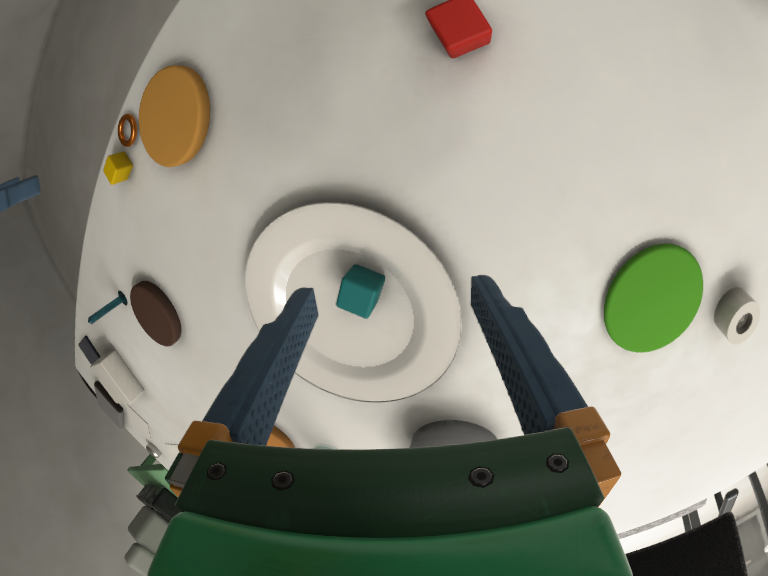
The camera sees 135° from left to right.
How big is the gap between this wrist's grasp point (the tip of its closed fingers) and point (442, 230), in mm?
85

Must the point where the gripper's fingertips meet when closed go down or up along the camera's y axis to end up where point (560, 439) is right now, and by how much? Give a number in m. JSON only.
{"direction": "down", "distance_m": 0.026}

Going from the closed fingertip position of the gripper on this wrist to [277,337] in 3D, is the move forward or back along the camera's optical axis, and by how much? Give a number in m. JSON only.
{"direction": "back", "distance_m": 0.046}

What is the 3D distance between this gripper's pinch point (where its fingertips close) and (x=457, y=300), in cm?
8.5

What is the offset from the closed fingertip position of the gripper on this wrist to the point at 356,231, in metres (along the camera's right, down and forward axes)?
(-0.025, -0.045, 0.066)

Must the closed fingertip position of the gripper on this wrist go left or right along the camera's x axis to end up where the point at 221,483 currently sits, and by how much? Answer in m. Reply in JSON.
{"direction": "left", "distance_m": 0.037}

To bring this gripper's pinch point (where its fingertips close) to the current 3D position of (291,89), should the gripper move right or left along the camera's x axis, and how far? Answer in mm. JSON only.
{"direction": "left", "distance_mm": 74}

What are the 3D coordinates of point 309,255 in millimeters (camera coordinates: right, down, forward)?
(-62, -27, 264)

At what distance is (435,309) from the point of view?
0.247 metres

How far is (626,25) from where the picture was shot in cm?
12.1

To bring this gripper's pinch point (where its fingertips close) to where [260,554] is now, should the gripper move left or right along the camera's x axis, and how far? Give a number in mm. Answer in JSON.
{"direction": "left", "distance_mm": 24}

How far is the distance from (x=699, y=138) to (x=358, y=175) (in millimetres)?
261

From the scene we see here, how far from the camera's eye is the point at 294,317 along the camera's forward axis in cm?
13.7

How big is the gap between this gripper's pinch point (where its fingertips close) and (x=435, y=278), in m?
0.074

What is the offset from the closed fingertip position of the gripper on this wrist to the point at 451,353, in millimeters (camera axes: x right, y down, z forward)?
(51, 50, 93)

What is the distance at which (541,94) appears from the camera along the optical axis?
0.545 ft

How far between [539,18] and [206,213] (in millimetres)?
322

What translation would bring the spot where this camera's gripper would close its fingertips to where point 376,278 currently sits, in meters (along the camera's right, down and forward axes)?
(-0.010, -0.011, 0.076)

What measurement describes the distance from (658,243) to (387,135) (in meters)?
0.217

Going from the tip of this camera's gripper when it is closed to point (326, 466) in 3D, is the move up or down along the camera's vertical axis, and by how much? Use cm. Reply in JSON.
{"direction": "down", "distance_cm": 3.0}
